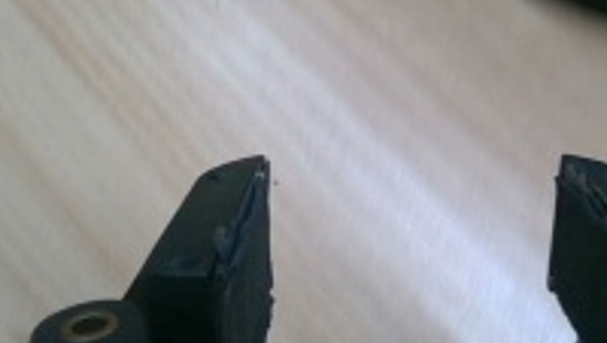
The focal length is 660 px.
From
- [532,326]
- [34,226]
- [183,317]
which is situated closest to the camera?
[183,317]

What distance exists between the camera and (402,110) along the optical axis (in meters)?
0.194

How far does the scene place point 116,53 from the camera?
21.3cm

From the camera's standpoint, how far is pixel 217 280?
0.072 m

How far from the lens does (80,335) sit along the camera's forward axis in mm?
69

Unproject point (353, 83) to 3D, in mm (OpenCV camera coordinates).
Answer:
(15, -27, 199)

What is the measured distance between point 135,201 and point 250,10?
70 mm

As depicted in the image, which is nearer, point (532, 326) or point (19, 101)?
point (532, 326)

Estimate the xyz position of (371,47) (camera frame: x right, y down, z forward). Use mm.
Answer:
(21, -38, 203)

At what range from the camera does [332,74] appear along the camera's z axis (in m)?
0.201

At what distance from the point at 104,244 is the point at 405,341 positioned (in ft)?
0.288

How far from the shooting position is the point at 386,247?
180mm

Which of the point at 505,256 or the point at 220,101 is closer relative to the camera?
the point at 505,256

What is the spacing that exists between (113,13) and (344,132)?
87mm

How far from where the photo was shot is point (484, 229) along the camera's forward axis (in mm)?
179

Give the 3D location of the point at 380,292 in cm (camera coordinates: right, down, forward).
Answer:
(2.1, 3.3, 17.6)

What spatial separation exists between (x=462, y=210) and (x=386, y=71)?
4.9 cm

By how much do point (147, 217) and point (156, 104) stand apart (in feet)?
0.116

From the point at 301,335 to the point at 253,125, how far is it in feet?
0.207

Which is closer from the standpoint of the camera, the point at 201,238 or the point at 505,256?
the point at 201,238

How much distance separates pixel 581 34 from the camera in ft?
0.644

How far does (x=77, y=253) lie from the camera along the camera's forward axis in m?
0.191

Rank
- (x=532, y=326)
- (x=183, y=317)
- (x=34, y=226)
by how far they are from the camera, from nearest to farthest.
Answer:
(x=183, y=317) < (x=532, y=326) < (x=34, y=226)
